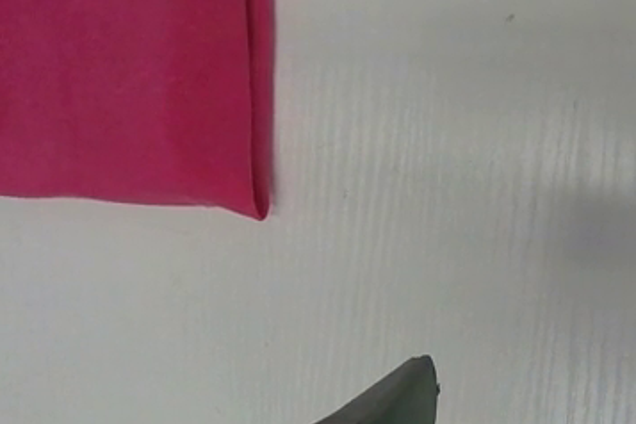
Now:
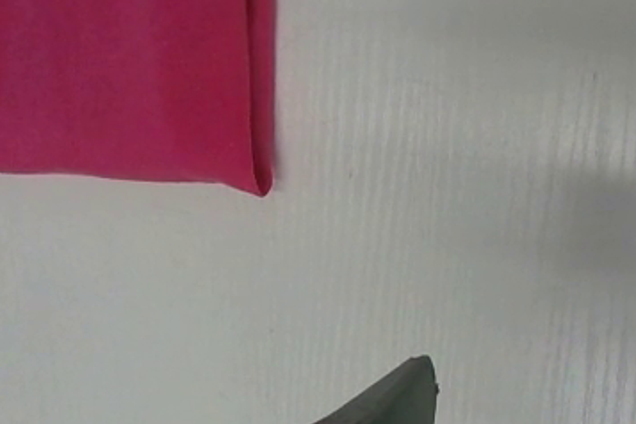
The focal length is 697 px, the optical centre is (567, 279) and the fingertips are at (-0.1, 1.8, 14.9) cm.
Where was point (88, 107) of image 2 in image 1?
[93, 137]
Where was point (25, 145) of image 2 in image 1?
[30, 171]
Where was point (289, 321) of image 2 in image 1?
[284, 336]
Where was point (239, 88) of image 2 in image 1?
[240, 117]
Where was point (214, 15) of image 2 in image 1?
[218, 50]
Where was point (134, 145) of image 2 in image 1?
[138, 171]
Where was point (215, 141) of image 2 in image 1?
[215, 167]
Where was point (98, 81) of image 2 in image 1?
[105, 112]
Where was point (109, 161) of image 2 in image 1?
[112, 186]
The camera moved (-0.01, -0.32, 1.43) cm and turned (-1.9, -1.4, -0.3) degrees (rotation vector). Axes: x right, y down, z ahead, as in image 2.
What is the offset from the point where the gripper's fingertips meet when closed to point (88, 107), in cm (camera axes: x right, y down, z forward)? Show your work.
In image 1: (93, 137)
Lens distortion: small
Corrected for the turn = (93, 137) rotated by (1.9, 1.4, 0.3) degrees = (115, 113)
Disparity in x = 115 - 88 = 27 px
Pixels from centre = 115 - 567 = -452 px
Depth = (focal length * move right - pixels from centre * move ahead) / disparity = (697 * (-0.01) - (-452) * 1.43) / 27 = (-6.97 - (-646.36)) / 27 = 639.39 / 27 = 23.7 cm
Right of the camera: about -16.5 cm
Down from the camera: about -5.9 cm
From the fingertips = (right, down, depth) - fingertips = (-16.5, -5.9, 23.7) - (-0.1, 1.8, 14.9) = (-16.4, -7.7, 8.8) cm
Between the fingers? no
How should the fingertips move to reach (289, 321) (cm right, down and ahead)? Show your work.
In image 1: (284, 336)
Lens distortion: small
Corrected for the turn = (284, 336) rotated by (1.9, 1.4, 0.3) degrees = (304, 311)
Disparity in x = 304 - 289 = 15 px
Pixels from centre = 304 - 567 = -263 px
Depth = (focal length * move right - pixels from centre * move ahead) / disparity = (697 * (-0.01) - (-263) * 1.43) / 15 = (-6.97 - (-376.09)) / 15 = 369.12 / 15 = 24.6 cm
Right of the camera = (x - centre x) * depth / focal length = (289 - 567) * 24.6 / 697 = -9.8 cm
Down from the camera = (y - centre y) * depth / focal length = (321 - 279) * 24.6 / 697 = 1.5 cm
From the fingertips = (right, down, depth) - fingertips = (-9.8, 1.5, 24.6) - (-0.1, 1.8, 14.9) = (-9.7, -0.3, 9.7) cm
Between the fingers? no
